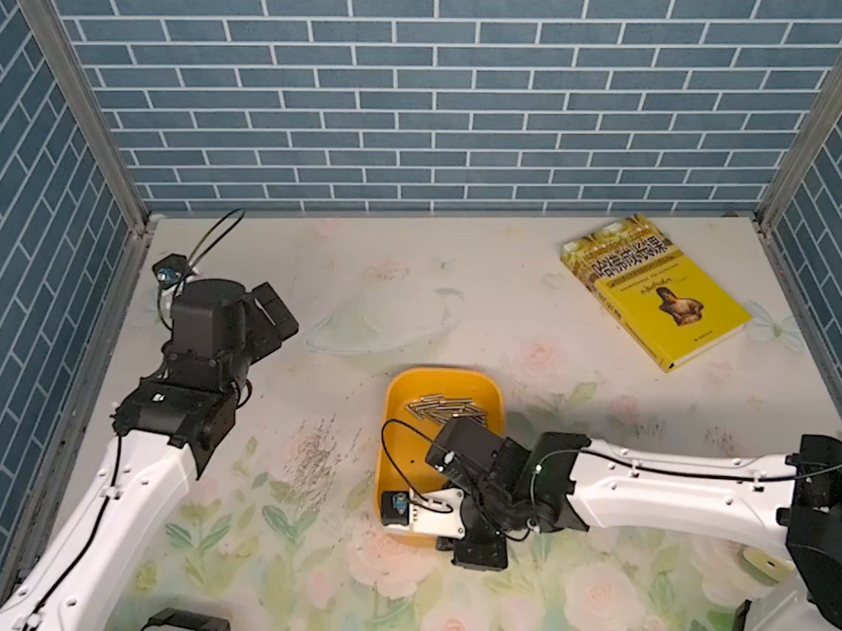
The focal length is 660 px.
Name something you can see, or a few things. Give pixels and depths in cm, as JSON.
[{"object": "yellow paperback book", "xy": [679, 314], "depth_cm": 105.4}]
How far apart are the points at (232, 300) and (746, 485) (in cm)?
45.0
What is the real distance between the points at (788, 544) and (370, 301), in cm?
75.9
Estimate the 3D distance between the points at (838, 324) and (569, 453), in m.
0.729
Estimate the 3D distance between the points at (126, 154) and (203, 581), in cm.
72.6
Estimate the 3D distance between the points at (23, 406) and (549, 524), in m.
0.753
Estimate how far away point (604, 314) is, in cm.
109.2
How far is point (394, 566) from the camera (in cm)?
84.2
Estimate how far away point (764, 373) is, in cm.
103.2
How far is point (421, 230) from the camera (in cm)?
120.8
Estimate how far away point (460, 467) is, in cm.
65.6
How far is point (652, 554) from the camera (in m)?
0.851
